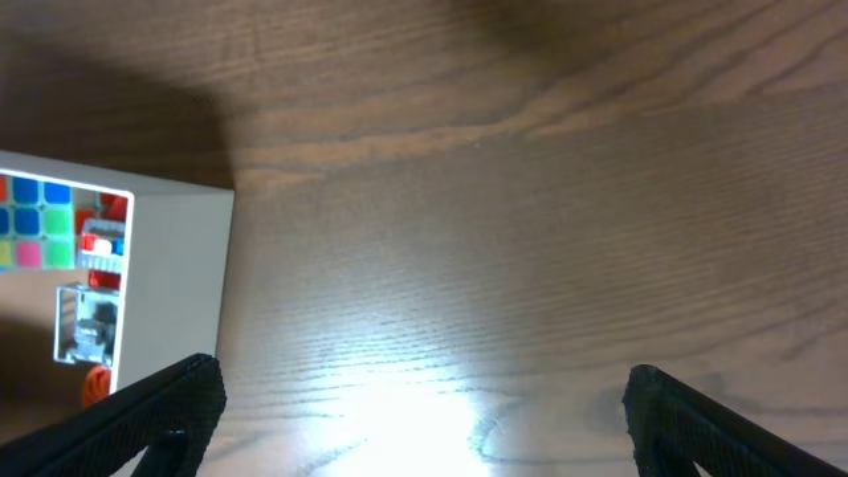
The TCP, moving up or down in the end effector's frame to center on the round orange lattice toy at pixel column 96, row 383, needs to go 5.9 inches down.
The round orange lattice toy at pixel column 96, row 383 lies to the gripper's left.
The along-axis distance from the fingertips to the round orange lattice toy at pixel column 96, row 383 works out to 6.2 inches.
